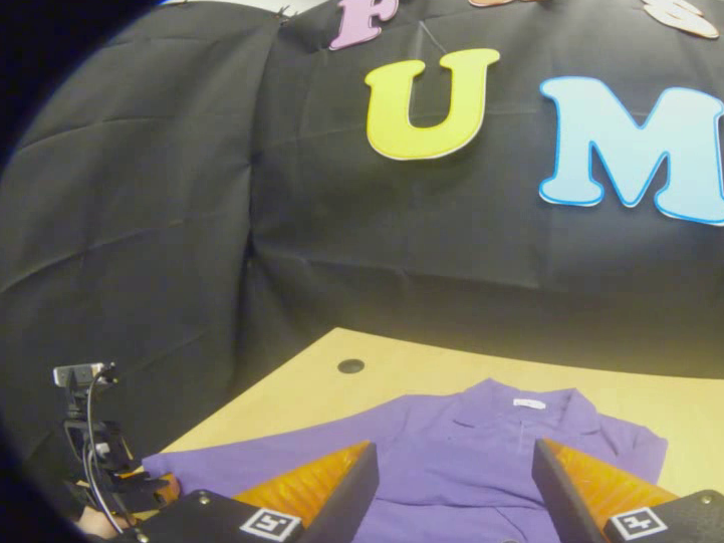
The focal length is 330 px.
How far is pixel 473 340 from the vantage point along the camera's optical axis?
59.7 centimetres

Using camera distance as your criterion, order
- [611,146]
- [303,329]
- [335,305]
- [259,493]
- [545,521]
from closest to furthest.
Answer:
[259,493] → [545,521] → [611,146] → [335,305] → [303,329]

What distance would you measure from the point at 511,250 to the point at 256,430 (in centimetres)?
54.7

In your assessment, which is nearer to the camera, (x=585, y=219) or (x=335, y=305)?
(x=585, y=219)

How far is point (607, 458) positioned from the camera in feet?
0.81

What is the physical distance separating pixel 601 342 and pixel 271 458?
0.59 metres

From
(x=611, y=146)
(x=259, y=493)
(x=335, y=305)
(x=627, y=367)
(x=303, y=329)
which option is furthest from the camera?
(x=303, y=329)

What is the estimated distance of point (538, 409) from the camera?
391 millimetres

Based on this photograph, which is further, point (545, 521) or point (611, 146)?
point (611, 146)

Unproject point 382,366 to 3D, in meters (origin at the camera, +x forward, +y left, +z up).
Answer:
(0.588, -0.033, -0.203)

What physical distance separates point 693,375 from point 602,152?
0.52 metres

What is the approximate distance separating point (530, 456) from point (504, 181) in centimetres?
49.5

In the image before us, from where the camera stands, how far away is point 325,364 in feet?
2.02

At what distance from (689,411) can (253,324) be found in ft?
3.96

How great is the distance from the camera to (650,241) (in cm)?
35.9

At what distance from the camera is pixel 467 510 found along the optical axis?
235 millimetres

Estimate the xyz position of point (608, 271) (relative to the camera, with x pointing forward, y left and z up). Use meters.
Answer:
(0.415, -0.394, 0.012)

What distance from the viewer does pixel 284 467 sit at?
35.0cm

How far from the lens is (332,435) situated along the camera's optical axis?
41.1 cm

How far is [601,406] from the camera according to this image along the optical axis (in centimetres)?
35.6

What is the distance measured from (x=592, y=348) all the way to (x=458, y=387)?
0.27m

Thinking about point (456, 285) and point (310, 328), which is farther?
point (310, 328)

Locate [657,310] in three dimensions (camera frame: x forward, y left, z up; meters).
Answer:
(0.370, -0.487, -0.061)
